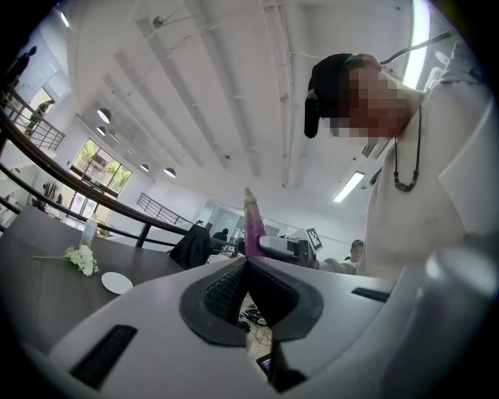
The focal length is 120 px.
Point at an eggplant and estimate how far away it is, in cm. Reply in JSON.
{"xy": [255, 227], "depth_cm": 21.4}
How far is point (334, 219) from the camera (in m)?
3.089
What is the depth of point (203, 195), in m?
5.003
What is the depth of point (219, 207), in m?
6.187
